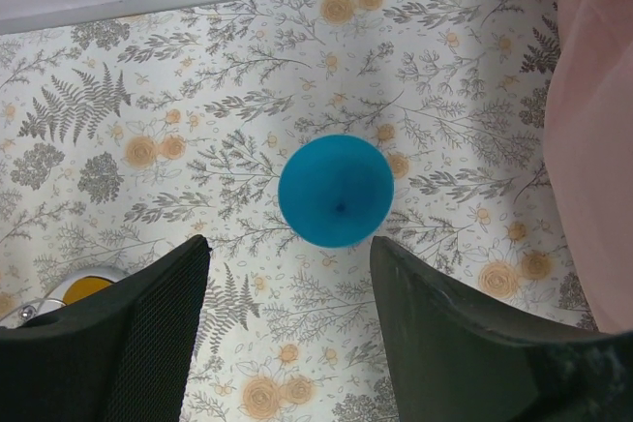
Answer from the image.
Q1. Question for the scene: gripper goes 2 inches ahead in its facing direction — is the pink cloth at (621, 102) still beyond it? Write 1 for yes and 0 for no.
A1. 1

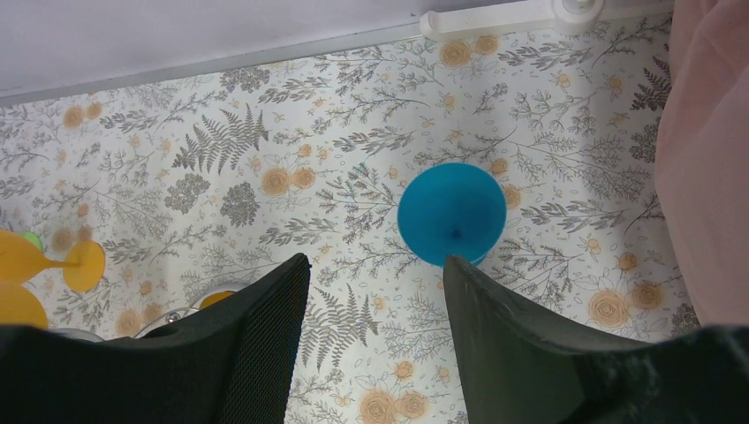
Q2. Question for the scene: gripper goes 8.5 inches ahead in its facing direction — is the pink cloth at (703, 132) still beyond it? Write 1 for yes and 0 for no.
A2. 0

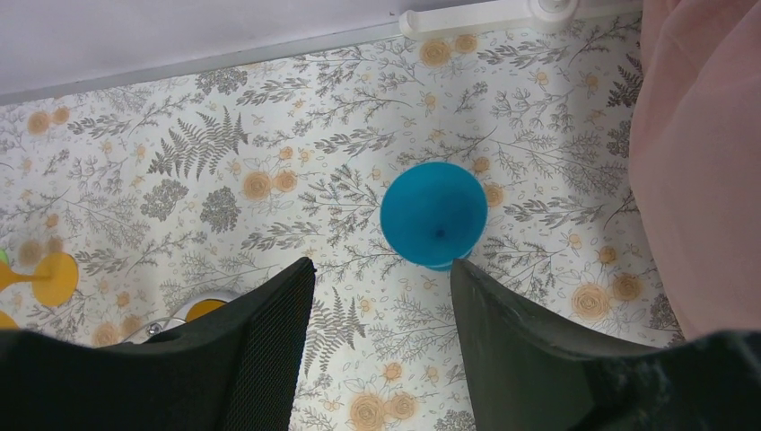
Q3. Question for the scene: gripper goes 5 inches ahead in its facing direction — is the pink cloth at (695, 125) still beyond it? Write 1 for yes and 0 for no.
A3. 0

